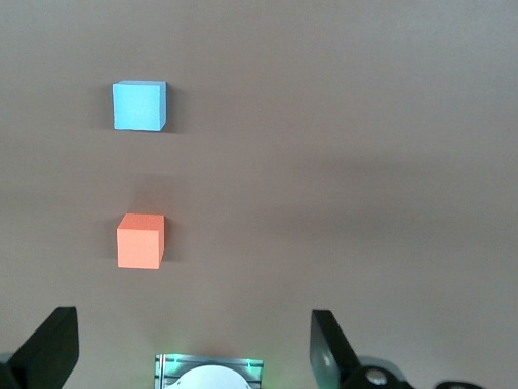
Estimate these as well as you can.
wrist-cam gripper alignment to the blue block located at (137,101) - left by 9.7 cm, then up by 11.3 cm
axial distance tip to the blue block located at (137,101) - 36.6 cm
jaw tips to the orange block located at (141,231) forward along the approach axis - 40.5 cm
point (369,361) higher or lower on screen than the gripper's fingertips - lower
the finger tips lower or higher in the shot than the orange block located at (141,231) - lower
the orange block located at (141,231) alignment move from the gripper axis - left by 10.5 cm, then down by 7.0 cm
